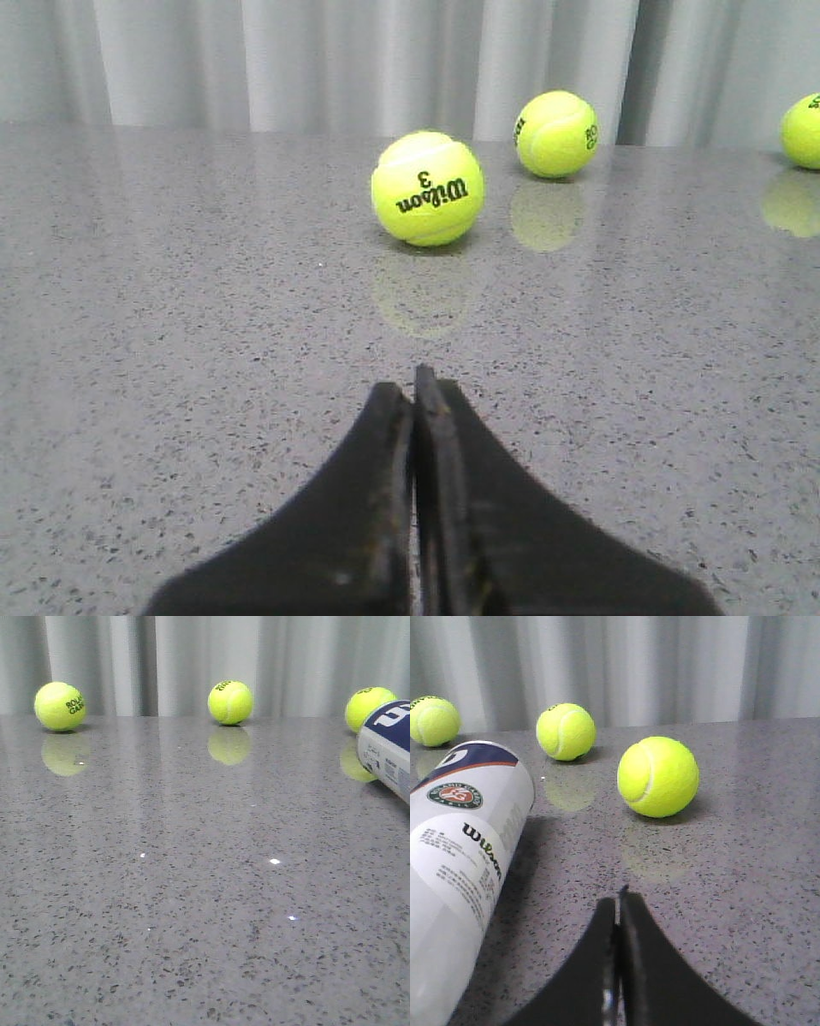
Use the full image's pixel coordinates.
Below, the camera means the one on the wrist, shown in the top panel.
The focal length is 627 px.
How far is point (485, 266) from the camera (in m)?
0.359
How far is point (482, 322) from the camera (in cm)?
30.1
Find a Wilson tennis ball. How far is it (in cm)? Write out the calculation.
Pixel: (425, 189)
Edges: (428, 131), (428, 246)
Size in pixels = 246 - 131 = 115 px
True size ≈ 6.6 cm
Distance = focal length * true size / size in pixels = 627 * 6.6 / 115 = 36.0 cm
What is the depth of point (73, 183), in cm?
47.1
